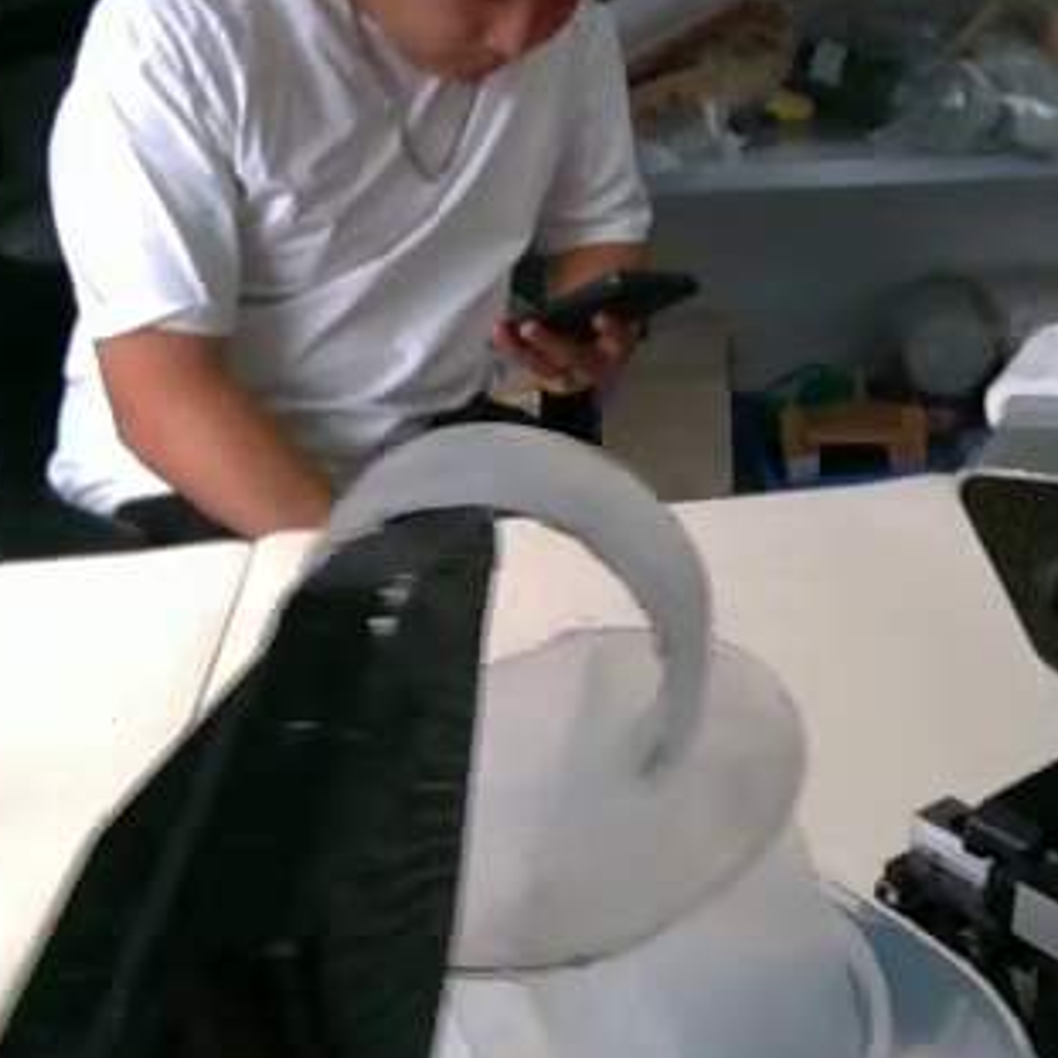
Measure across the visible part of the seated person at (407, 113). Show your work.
Physical size ≈ 47.3 cm
Edge pixels: (63, 106), (631, 119)
Size in pixels = √((631 − 63)² + (119 − 106)²) = 568 px
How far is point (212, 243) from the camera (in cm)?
95.5
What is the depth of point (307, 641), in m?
0.08
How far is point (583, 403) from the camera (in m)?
1.21
